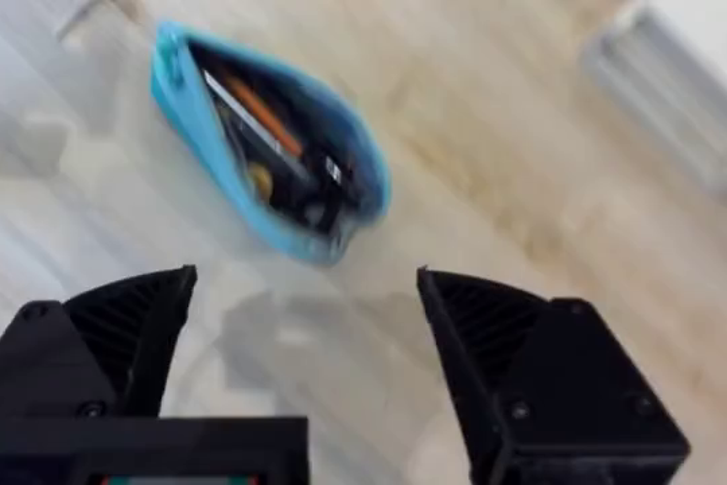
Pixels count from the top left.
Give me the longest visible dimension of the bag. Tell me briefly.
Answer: The length of the bag is about 21.0 cm.
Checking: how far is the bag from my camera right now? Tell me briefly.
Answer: From the viewpoint of this photo, the bag is 38.7 cm away.
